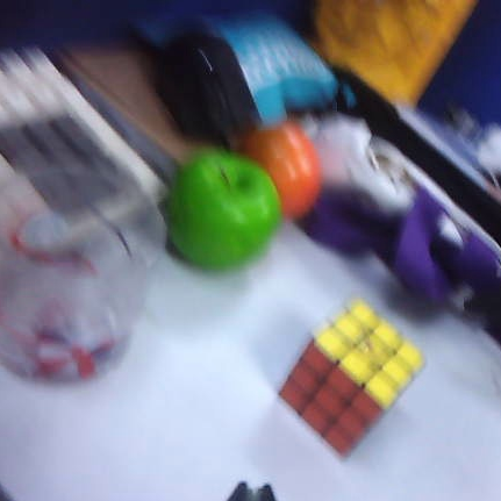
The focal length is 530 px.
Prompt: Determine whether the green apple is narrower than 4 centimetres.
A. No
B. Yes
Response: A

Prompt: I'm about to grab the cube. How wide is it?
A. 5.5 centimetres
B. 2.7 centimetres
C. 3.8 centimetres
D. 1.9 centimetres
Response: A

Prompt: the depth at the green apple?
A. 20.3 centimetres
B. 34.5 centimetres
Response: B

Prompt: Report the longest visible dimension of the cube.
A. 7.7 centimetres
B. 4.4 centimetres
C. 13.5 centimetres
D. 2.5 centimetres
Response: A

